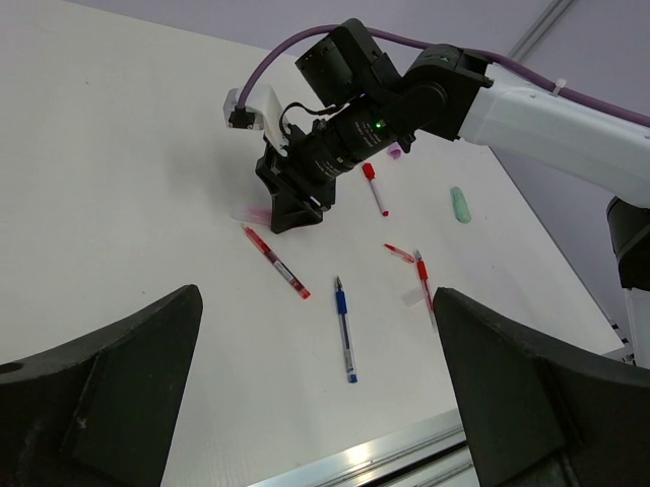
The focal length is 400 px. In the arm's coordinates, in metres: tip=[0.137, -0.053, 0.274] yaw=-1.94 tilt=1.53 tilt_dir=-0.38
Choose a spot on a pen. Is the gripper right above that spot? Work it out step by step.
Pen: at (256, 238)
Spot straight below the gripper: (195, 440)
Gap right in the picture: about 0.025 m
Gap up in the picture: about 0.232 m
Picture right, in the arm's axes = (cos(yaw), sin(yaw)) = (cos(-1.94), sin(-1.94)) = (-0.361, -0.933)
Picture up, in the arm's axes = (-sin(yaw), cos(yaw)) = (0.933, -0.361)
Move = gap right * picture right + gap up * picture up = 0.025 * (-0.361, -0.933) + 0.232 * (0.933, -0.361) = (0.207, -0.107) m
Target = tip + move = (0.137, -0.053) + (0.207, -0.107) = (0.344, -0.160) m
Distance to move = sqrt(0.207^2 + (-0.107)^2) = 0.233 m
Lined up (within 0.02 m)? 0.233 >= 0.02, so no
